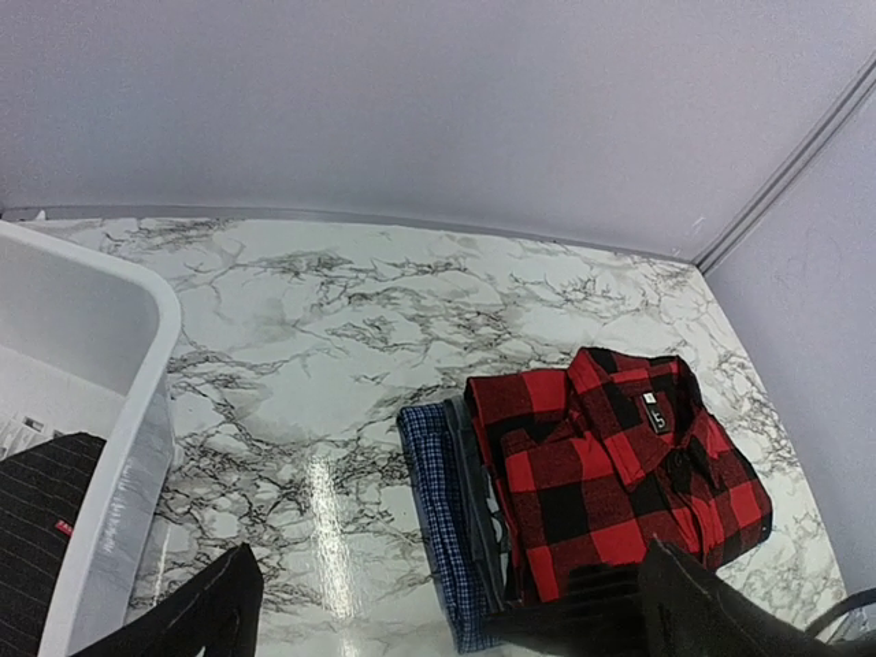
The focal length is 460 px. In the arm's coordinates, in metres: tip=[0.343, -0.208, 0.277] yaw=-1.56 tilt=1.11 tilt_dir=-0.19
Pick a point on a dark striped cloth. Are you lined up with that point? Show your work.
Dark striped cloth: at (56, 478)
Going straight down, the gripper lands at: (324, 613)
Error right in the image ≈ -0.194 m
Error up in the image ≈ 0.045 m
Image right, in the arm's axes = (cos(yaw), sin(yaw)) = (cos(-1.56), sin(-1.56)) = (0.011, -1.000)
Image up, in the arm's axes = (-sin(yaw), cos(yaw)) = (1.000, 0.011)
Move = error right * image right + error up * image up = -0.194 * (0.011, -1.000) + 0.045 * (1.000, 0.011) = (0.043, 0.194) m
Target = tip + move = (0.343, -0.208) + (0.043, 0.194) = (0.386, -0.014) m
Length of the move = sqrt(0.043^2 + 0.194^2) = 0.199 m
Lined up (within 0.02 m)? 0.199 >= 0.02, so no
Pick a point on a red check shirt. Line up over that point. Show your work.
Red check shirt: at (607, 452)
Going straight down, the gripper lands at: (324, 613)
Error right in the image ≈ 0.173 m
Error up in the image ≈ 0.106 m
Image right, in the arm's axes = (cos(yaw), sin(yaw)) = (cos(-1.56), sin(-1.56)) = (0.011, -1.000)
Image up, in the arm's axes = (-sin(yaw), cos(yaw)) = (1.000, 0.011)
Move = error right * image right + error up * image up = 0.173 * (0.011, -1.000) + 0.106 * (1.000, 0.011) = (0.108, -0.172) m
Target = tip + move = (0.343, -0.208) + (0.108, -0.172) = (0.451, -0.380) m
Length of the move = sqrt(0.108^2 + (-0.172)^2) = 0.203 m
Lined up before moving (within 0.02 m)? 0.203 >= 0.02, so no
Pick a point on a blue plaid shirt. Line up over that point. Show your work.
Blue plaid shirt: at (424, 430)
Going straight down, the gripper lands at: (324, 613)
Error right in the image ≈ 0.070 m
Error up in the image ≈ 0.157 m
Image right, in the arm's axes = (cos(yaw), sin(yaw)) = (cos(-1.56), sin(-1.56)) = (0.011, -1.000)
Image up, in the arm's axes = (-sin(yaw), cos(yaw)) = (1.000, 0.011)
Move = error right * image right + error up * image up = 0.070 * (0.011, -1.000) + 0.157 * (1.000, 0.011) = (0.158, -0.068) m
Target = tip + move = (0.343, -0.208) + (0.158, -0.068) = (0.501, -0.276) m
Length of the move = sqrt(0.158^2 + (-0.068)^2) = 0.172 m
Lined up before moving (within 0.02 m)? 0.172 >= 0.02, so no
